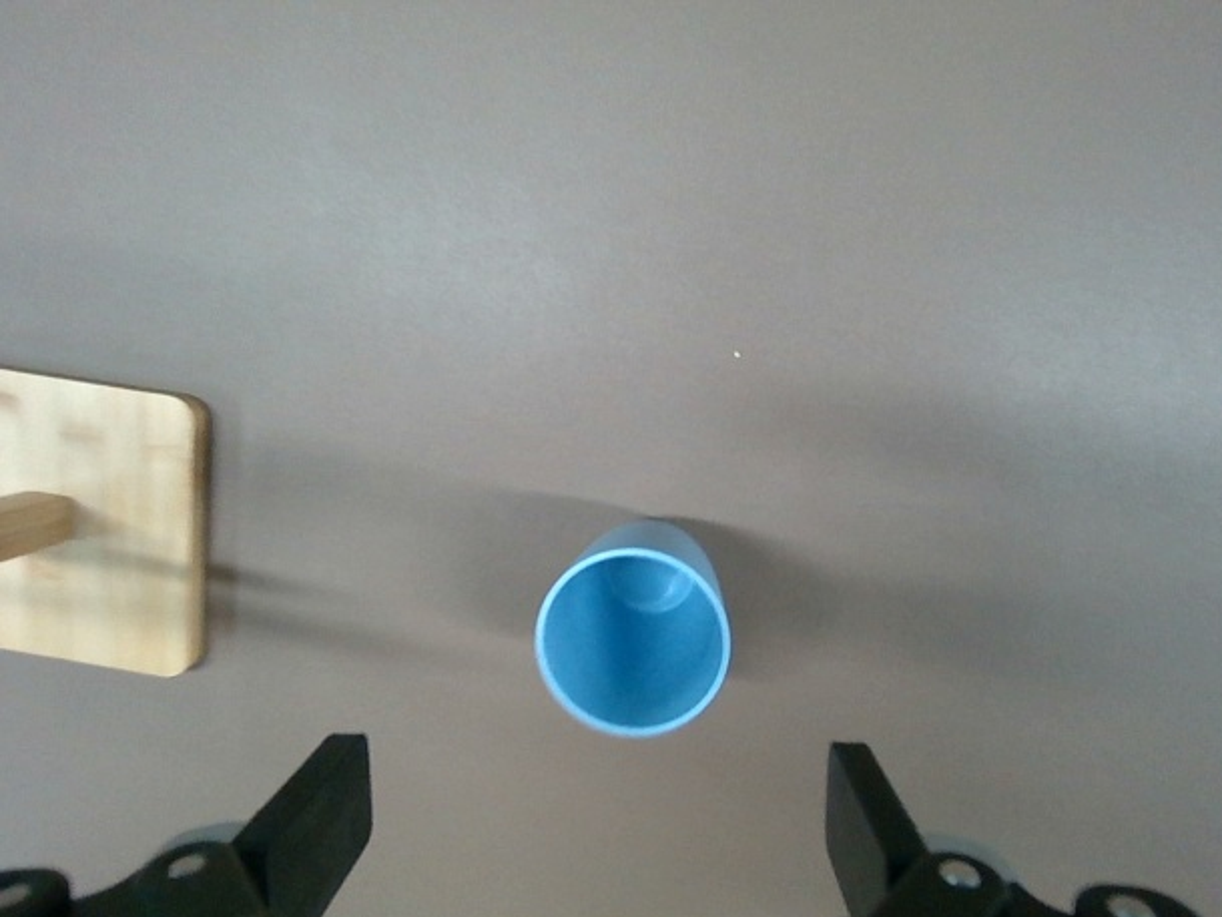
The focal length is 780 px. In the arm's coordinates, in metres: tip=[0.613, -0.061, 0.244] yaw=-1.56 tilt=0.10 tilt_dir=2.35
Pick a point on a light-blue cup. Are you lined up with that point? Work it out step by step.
Light-blue cup: at (631, 627)
Going straight down, the gripper lands at: (661, 535)
Gap right in the image ≈ -0.016 m
Gap up in the image ≈ -0.044 m
Image right, in the arm's axes = (cos(yaw), sin(yaw)) = (cos(-1.56), sin(-1.56)) = (0.011, -1.000)
Image up, in the arm's axes = (-sin(yaw), cos(yaw)) = (1.000, 0.011)
Move = gap right × image right + gap up × image up = -0.016 × (0.011, -1.000) + (-0.044) × (1.000, 0.011) = (-0.044, 0.016) m
New position = tip + move = (0.613, -0.061) + (-0.044, 0.016) = (0.569, -0.045) m
Distance to move = √((-0.044)² + 0.016²) = 0.047 m
Lined up (within 0.02 m)? 0.047 ≥ 0.02, so no
